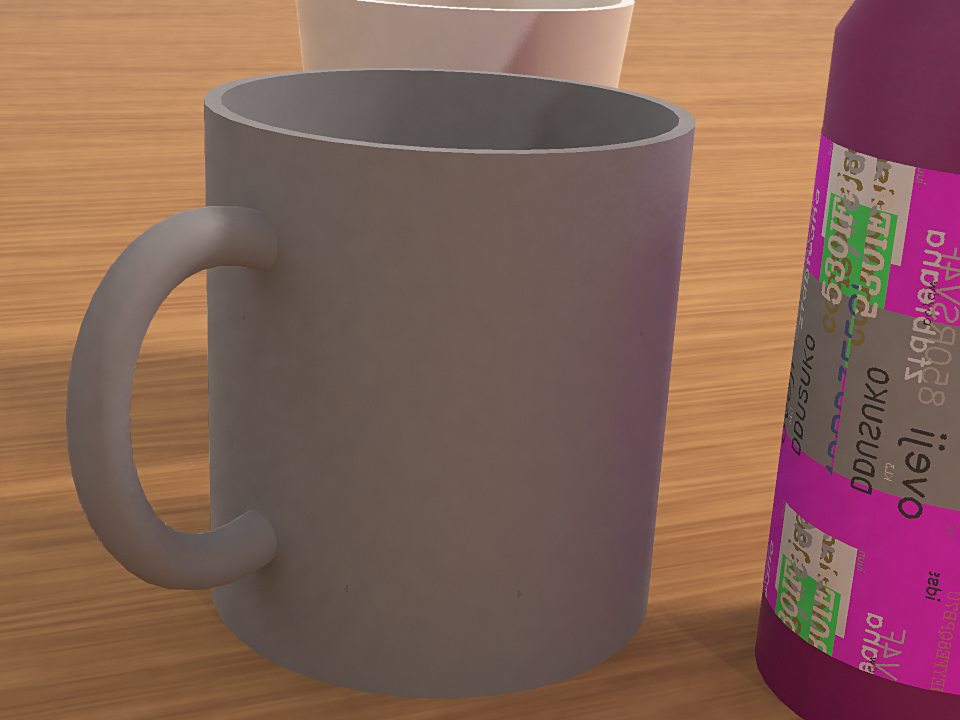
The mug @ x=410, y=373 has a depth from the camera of 9 in.
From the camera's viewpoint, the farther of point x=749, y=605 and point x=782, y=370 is point x=782, y=370.
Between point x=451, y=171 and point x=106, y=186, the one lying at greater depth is point x=106, y=186.
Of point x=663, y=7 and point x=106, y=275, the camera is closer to point x=106, y=275.
